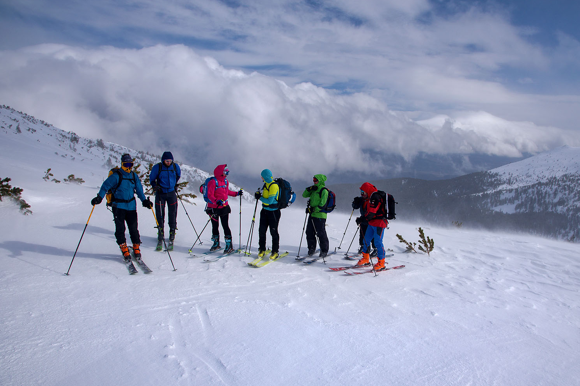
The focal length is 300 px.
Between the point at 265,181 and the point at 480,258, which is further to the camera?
the point at 480,258

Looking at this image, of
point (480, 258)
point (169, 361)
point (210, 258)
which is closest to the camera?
point (169, 361)

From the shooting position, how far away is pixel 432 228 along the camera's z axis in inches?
634

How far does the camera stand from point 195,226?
11573mm

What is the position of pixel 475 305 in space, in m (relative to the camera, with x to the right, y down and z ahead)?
(3.50, 2.13, 5.68)

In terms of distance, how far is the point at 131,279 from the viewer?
5.93 meters

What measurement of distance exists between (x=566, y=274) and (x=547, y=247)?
312 cm

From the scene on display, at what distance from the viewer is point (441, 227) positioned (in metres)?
17.4

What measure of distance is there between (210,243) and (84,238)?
3.43 meters

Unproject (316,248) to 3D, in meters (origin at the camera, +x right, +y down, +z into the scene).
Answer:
(0.90, 1.87, 10.11)

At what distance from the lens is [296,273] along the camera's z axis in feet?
23.2

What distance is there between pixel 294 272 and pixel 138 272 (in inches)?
134

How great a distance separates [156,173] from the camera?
7948mm

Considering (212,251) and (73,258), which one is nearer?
(73,258)

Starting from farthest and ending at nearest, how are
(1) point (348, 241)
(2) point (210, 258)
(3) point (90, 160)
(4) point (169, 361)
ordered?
1. (3) point (90, 160)
2. (1) point (348, 241)
3. (2) point (210, 258)
4. (4) point (169, 361)

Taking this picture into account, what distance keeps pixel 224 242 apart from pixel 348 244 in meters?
4.33

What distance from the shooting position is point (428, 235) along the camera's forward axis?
12.5 meters

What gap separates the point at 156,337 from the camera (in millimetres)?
3935

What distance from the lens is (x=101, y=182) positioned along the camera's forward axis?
26.9m

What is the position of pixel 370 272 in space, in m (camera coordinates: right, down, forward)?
(2.00, 1.98, 7.45)

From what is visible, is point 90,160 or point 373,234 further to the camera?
point 90,160

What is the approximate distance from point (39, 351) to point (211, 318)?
2.03 m

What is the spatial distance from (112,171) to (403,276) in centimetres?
717
